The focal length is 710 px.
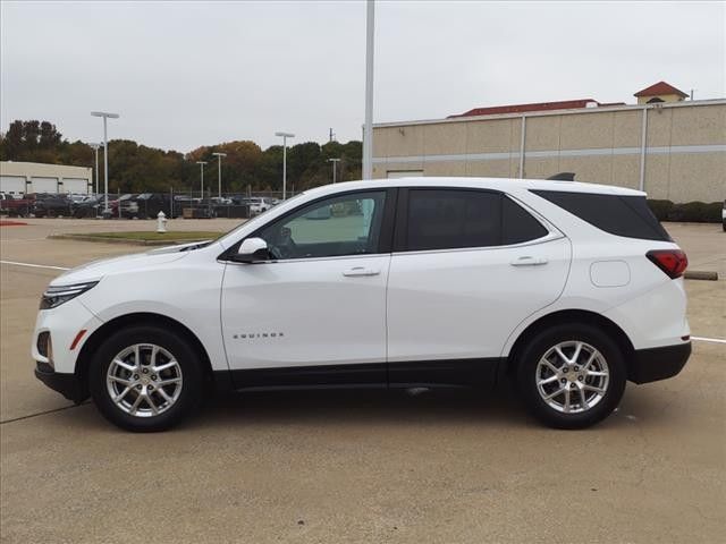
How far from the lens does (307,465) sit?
4.23 metres

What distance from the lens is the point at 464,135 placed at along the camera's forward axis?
44.4 m

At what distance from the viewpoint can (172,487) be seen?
3.95 m

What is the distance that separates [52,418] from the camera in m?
5.19

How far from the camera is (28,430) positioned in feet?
16.2

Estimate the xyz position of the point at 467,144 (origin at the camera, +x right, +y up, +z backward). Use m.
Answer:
(6.58, 8.00, -44.38)

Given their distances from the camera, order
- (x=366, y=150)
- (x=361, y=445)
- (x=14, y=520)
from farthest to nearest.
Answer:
(x=366, y=150)
(x=361, y=445)
(x=14, y=520)

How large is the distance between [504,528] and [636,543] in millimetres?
602

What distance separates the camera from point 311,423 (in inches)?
196

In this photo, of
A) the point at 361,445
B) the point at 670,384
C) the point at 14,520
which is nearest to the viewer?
the point at 14,520

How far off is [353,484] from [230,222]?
38.1 meters

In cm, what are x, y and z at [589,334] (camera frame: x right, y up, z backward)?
(150, -42, -469)

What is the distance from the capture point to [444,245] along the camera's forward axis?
477cm

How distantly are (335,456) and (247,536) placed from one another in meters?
1.06

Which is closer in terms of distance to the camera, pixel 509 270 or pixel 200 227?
pixel 509 270

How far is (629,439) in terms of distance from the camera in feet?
15.2

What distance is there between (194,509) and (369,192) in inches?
92.3

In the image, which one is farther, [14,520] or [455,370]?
[455,370]

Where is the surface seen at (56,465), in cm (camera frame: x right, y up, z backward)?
(-187, -118, -431)

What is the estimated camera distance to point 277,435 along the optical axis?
4742 millimetres

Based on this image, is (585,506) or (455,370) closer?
(585,506)

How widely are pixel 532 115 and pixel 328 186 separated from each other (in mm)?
39526

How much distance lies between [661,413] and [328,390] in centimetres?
246
